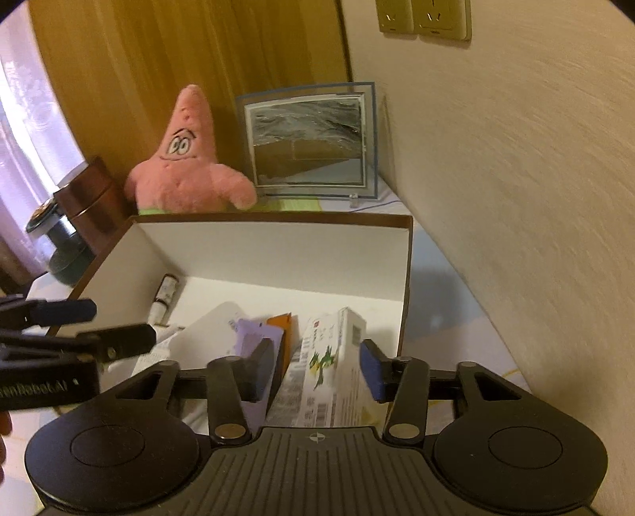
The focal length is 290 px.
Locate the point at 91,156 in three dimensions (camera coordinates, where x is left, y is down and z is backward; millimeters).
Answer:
(394, -210, -381)

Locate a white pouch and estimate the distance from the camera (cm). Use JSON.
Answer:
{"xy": [198, 337], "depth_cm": 26.5}

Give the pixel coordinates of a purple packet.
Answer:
(249, 337)

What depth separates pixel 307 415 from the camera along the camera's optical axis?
0.203 meters

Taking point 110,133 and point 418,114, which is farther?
point 110,133

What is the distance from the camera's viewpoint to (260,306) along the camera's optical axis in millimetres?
347

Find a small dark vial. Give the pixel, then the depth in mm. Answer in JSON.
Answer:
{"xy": [164, 296], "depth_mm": 361}

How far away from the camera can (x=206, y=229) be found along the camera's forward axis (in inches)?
12.08

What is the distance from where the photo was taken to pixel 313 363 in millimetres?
229

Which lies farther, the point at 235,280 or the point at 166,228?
the point at 235,280

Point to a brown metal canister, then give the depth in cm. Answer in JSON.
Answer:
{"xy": [89, 198], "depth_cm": 36.0}

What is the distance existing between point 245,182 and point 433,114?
27.3cm

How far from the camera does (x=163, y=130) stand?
416 millimetres

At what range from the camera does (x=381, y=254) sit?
0.867 feet

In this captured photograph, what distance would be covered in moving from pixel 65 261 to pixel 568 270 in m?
0.702

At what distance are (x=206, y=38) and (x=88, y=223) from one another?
353 millimetres

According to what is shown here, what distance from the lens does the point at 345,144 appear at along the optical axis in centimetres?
39.8

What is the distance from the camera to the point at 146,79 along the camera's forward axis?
13.59 inches

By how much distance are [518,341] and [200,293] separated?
0.381m

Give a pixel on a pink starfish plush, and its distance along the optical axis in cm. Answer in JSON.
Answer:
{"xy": [186, 167], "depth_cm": 38.0}

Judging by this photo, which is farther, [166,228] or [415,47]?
[166,228]

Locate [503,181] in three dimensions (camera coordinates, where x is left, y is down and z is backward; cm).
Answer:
(-15.8, -7.9, -20.4)
